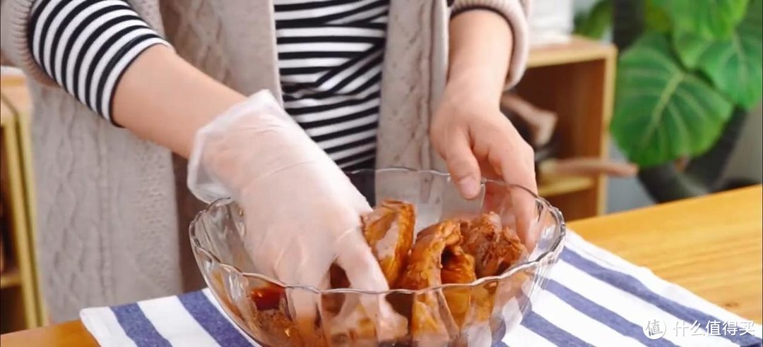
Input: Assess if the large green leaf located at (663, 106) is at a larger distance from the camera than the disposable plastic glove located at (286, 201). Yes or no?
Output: Yes.
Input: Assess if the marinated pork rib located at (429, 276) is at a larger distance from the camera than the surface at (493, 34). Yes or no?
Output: No.
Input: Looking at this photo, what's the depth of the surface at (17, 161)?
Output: Approximately 170.4 centimeters.
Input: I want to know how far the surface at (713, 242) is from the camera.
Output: Approximately 115.3 centimeters.
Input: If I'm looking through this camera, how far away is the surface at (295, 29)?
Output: Approximately 116.2 centimeters.
